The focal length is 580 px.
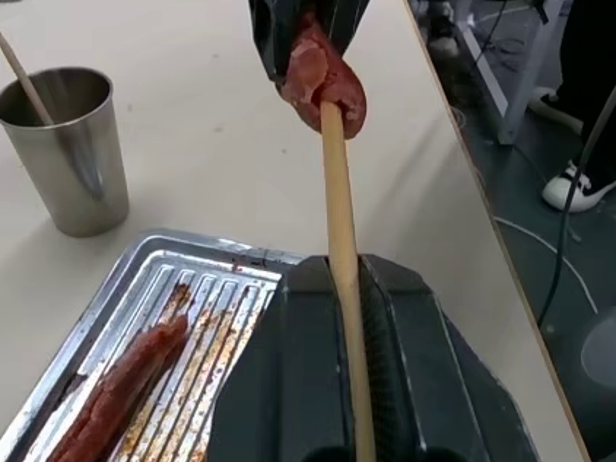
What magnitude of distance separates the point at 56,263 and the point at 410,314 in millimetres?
308

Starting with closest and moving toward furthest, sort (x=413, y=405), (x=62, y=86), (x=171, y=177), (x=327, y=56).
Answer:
1. (x=413, y=405)
2. (x=327, y=56)
3. (x=62, y=86)
4. (x=171, y=177)

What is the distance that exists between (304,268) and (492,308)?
0.255 metres

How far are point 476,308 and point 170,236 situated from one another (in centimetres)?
18.1

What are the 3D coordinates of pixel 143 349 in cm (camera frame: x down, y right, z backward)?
(5.6, -7.9, -27.1)

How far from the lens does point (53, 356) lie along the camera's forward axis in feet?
0.931

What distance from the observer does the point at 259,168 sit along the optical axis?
1.313ft

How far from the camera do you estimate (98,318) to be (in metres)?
0.296

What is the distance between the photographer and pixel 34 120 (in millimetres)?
332

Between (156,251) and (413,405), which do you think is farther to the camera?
(156,251)

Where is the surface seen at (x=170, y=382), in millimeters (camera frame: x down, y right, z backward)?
(73, -67, -273)

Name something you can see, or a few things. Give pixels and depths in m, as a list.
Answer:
- cup [70,149]: 0.304 m
- skewer [335,198]: 0.108 m

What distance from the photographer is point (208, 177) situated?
1.285 feet

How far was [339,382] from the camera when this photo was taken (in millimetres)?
63

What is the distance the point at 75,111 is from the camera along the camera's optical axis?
1.117 ft

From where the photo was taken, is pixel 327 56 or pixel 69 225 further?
pixel 69 225

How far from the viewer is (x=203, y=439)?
252 mm

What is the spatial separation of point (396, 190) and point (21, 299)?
238 millimetres
